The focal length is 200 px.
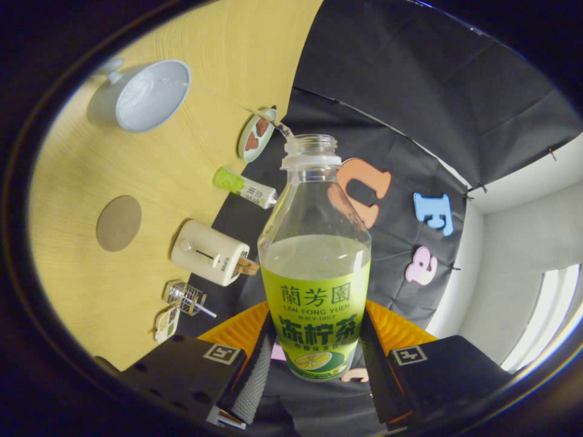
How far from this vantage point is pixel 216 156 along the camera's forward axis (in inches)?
18.50

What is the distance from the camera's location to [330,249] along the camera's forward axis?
0.291ft

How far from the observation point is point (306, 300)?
0.088 meters

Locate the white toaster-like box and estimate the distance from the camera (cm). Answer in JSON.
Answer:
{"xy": [211, 252], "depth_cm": 45.8}

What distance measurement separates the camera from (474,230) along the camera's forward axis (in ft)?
3.501

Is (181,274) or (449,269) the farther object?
(449,269)

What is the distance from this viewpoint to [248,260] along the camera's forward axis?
654 mm

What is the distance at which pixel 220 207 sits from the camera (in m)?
0.705

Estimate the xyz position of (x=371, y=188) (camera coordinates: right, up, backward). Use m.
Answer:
(0.355, 0.157, -0.814)

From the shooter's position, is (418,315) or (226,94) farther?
(418,315)

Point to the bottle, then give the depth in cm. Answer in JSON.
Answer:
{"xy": [316, 267], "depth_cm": 8.7}

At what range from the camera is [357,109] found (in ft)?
2.618

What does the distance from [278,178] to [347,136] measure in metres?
0.391

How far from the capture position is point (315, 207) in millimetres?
96

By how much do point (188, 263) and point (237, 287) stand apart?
1.013 ft

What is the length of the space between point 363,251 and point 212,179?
0.529 m

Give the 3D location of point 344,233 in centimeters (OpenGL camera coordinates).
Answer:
(2.6, -0.9, -9.2)

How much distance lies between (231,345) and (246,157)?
638mm

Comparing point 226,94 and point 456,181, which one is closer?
point 226,94
